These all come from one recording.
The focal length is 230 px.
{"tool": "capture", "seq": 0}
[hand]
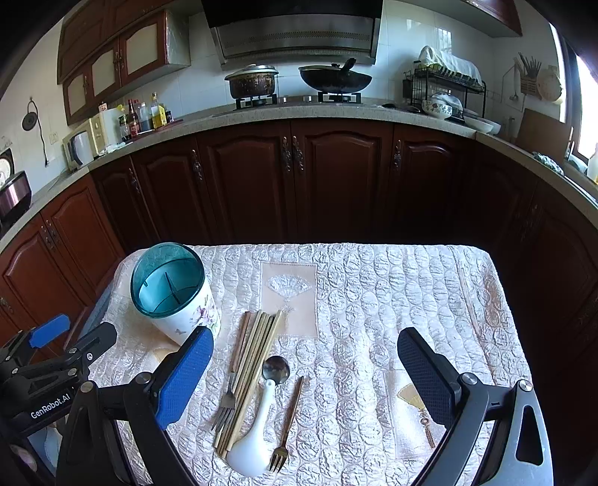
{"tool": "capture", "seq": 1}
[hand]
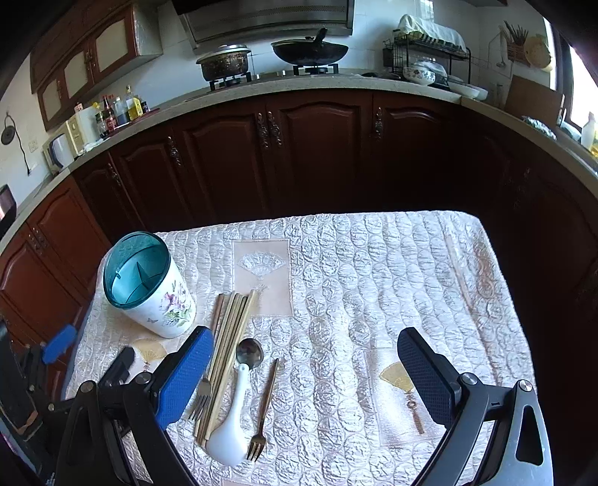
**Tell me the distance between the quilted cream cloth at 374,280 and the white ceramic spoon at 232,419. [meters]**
Straight line: 0.293 metres.

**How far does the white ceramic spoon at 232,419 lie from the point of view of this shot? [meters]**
Looks like 0.235 metres.

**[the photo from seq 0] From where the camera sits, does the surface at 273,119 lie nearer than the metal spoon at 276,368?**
nope

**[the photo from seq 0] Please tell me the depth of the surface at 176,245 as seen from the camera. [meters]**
The depth is 0.322 metres.

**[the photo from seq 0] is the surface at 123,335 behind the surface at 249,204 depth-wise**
nope

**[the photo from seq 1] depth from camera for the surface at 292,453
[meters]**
Looks like 0.203 metres.

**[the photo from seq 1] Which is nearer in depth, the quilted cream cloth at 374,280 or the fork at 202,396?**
It looks like the fork is nearer.

